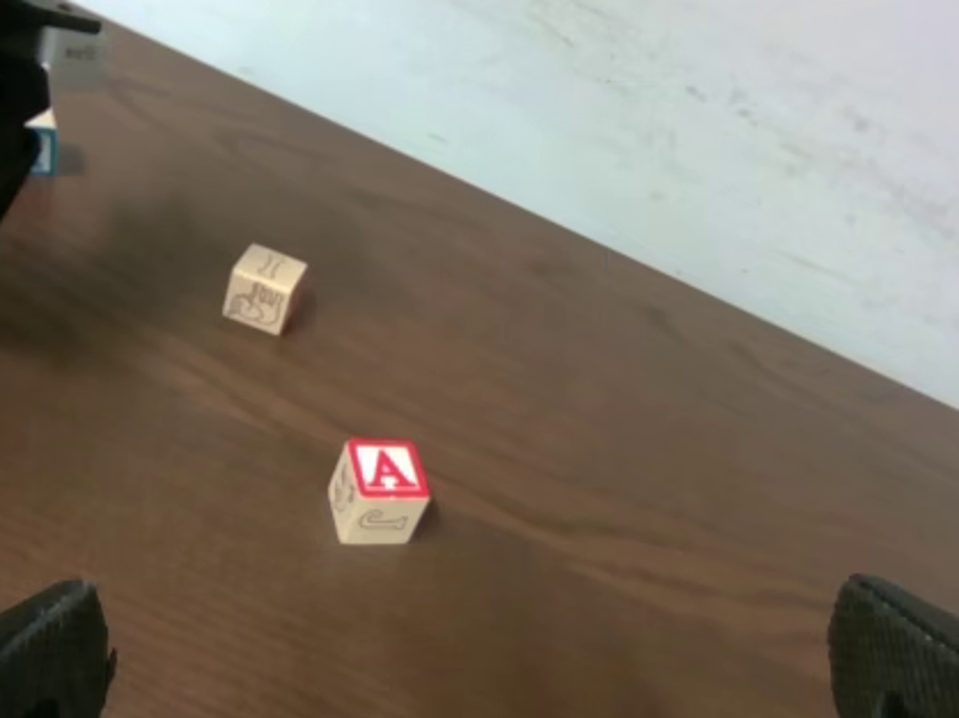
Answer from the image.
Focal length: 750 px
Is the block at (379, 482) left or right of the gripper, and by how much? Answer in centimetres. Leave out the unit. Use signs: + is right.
-3.1
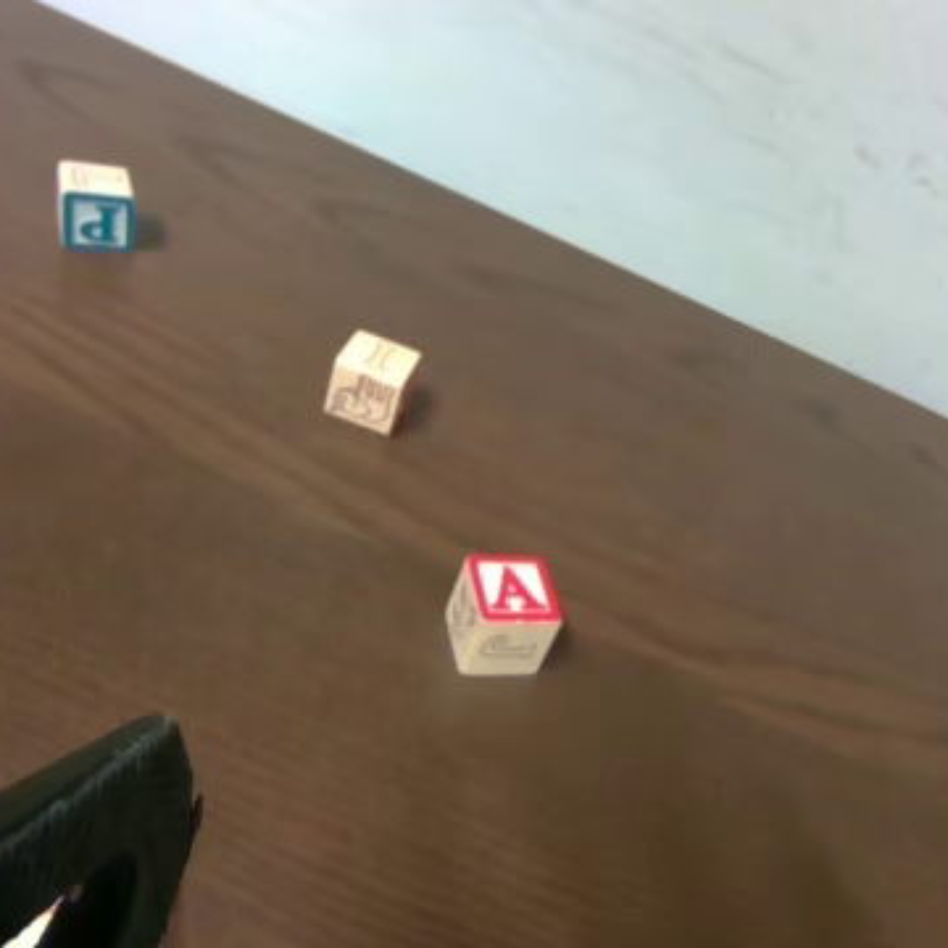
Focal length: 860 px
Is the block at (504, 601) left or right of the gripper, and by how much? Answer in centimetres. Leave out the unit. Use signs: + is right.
-3.1
